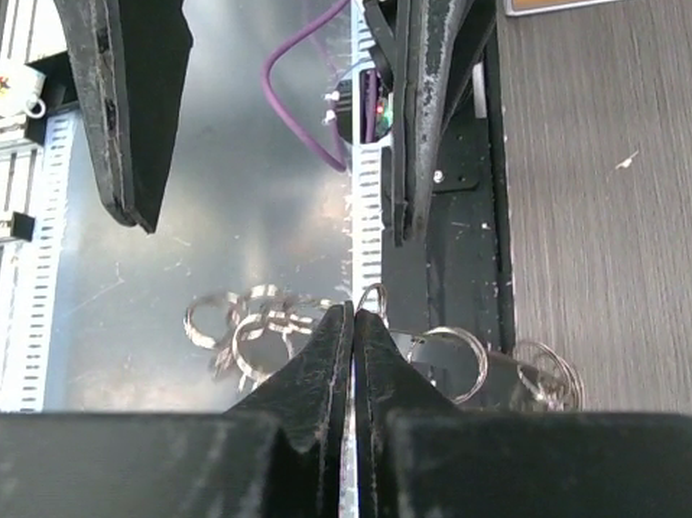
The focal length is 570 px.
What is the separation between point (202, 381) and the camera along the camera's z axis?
0.539 m

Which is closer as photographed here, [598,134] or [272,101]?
[598,134]

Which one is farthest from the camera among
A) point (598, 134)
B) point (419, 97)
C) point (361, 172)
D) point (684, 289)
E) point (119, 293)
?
point (119, 293)

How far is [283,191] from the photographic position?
558 millimetres

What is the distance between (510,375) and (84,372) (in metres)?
0.420

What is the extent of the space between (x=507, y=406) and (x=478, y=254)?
0.129 m

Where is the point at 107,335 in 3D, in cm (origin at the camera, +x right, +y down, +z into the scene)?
(-24.3, 7.8, 58.3)

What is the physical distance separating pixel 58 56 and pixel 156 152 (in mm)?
648

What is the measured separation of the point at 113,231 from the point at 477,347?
397mm

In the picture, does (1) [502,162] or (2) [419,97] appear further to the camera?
(1) [502,162]

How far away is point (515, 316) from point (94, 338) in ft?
1.371

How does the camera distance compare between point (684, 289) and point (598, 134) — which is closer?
point (684, 289)

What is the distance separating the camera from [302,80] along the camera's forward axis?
0.580 metres

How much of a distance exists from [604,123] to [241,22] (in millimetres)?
390

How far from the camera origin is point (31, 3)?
2.372 ft

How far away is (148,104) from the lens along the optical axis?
0.412 ft

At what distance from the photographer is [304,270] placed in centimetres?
53.4

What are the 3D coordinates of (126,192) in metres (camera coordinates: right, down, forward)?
(-0.046, -0.014, 0.119)

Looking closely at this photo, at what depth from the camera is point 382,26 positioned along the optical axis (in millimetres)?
395

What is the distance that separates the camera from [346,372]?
0.101 m

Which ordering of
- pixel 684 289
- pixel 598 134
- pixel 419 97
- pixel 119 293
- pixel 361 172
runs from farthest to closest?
pixel 119 293, pixel 361 172, pixel 598 134, pixel 684 289, pixel 419 97

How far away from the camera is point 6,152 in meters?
0.675

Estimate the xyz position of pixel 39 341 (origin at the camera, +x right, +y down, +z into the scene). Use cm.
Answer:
(-32.5, 8.7, 60.8)
